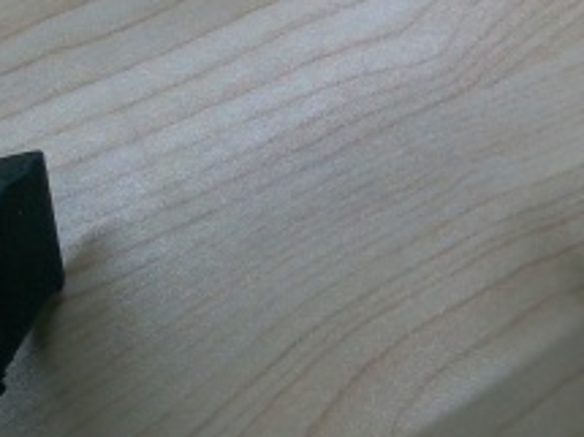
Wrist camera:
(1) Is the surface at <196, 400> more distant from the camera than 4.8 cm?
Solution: Yes.
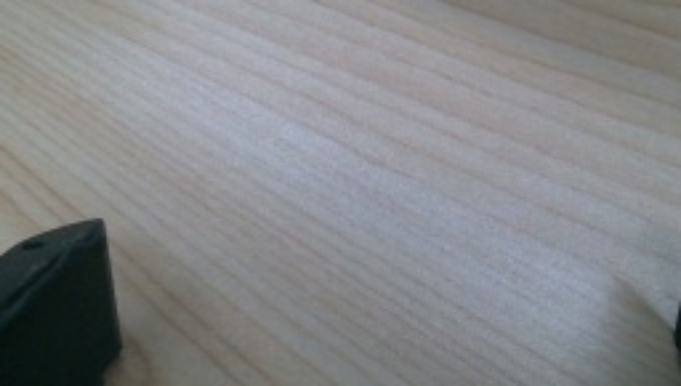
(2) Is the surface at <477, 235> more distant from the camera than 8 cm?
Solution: Yes.
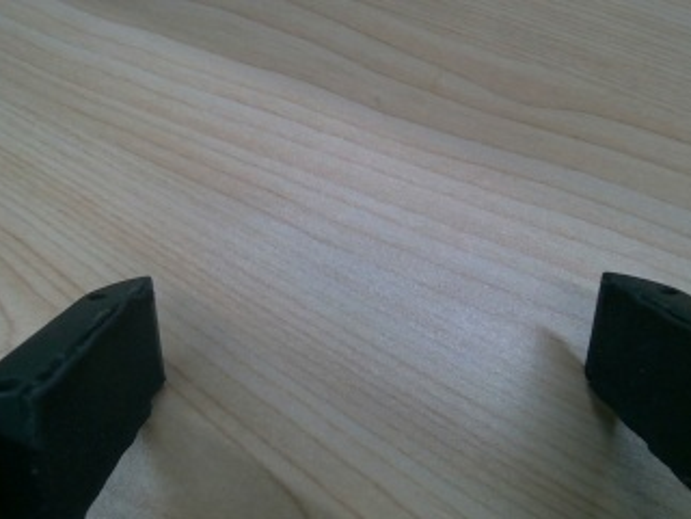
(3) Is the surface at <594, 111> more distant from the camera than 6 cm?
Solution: Yes.
